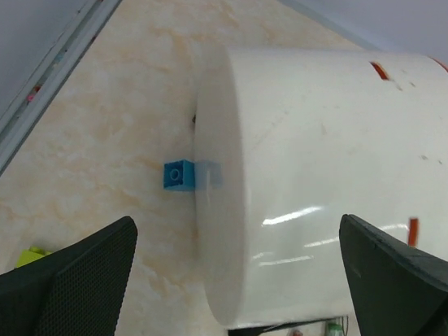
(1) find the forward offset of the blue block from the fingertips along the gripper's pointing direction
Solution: 186 mm
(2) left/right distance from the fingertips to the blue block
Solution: 68 mm left
